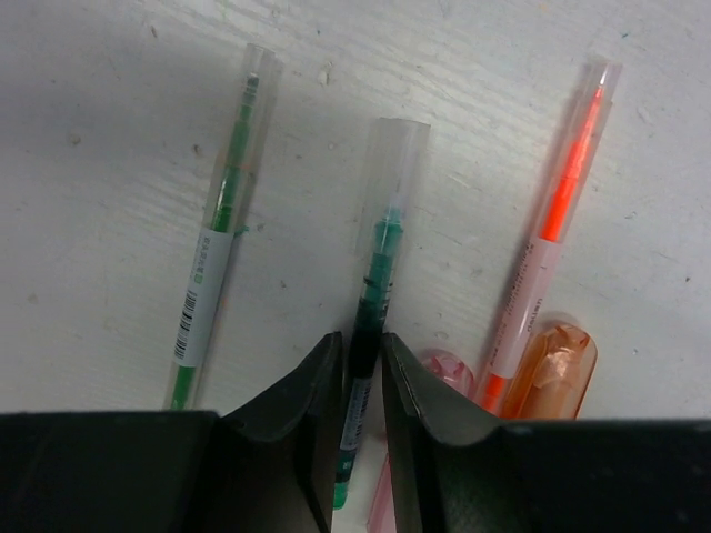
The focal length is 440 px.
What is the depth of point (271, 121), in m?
0.13
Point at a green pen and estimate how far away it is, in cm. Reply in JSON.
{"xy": [238, 160], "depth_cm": 13.2}
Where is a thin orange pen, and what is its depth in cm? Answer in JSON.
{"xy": [591, 111], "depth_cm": 12.6}
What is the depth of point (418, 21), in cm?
12.1
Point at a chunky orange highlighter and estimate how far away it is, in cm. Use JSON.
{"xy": [553, 374], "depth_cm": 14.5}
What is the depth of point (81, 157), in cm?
13.1
